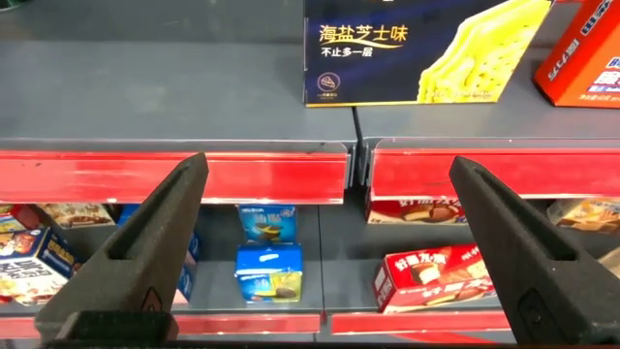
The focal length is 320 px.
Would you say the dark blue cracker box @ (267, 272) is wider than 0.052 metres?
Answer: yes
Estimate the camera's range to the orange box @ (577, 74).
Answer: 23.4 centimetres
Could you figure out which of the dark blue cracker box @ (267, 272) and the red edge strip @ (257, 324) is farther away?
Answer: the red edge strip
